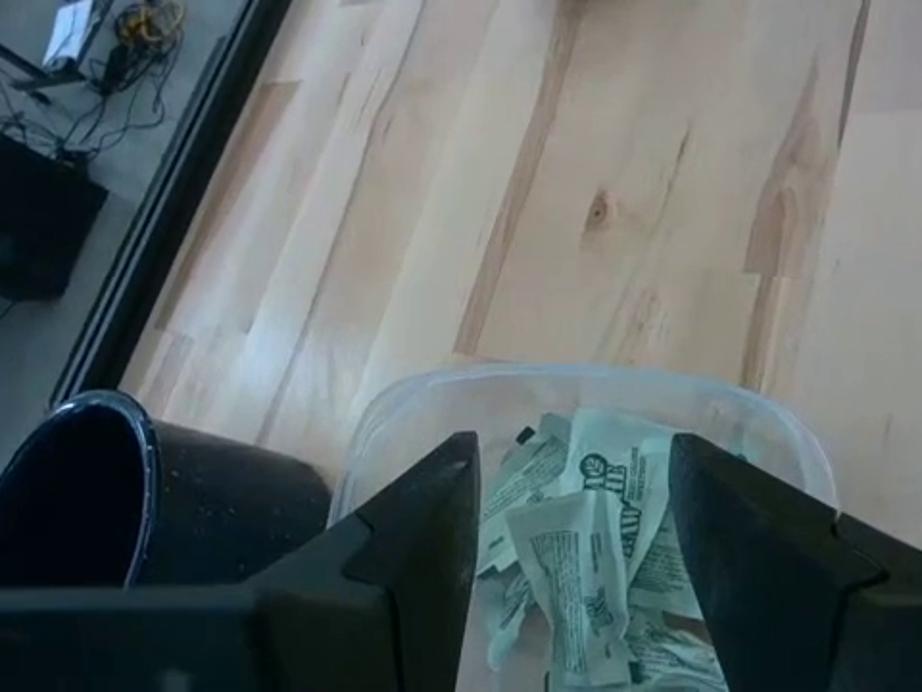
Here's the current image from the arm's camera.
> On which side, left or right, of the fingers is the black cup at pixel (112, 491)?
Left, that's it.
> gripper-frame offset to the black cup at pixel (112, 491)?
It's 6.7 inches to the left, 3.0 inches down and 4.3 inches forward.
